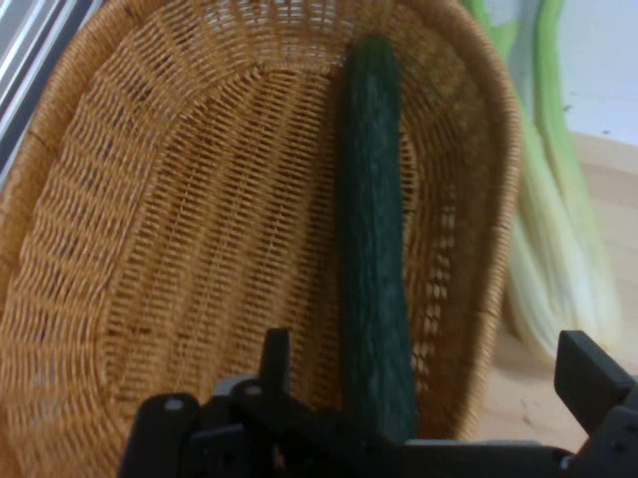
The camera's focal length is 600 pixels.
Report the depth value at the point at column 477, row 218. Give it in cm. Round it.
approximately 33 cm

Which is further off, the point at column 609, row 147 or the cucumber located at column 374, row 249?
the point at column 609, row 147

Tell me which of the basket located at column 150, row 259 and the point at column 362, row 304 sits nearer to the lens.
the point at column 362, row 304

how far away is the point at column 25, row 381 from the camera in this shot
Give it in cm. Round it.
approximately 34 cm

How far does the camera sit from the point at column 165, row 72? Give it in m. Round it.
approximately 0.40 m

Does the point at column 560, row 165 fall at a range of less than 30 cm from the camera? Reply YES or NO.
NO

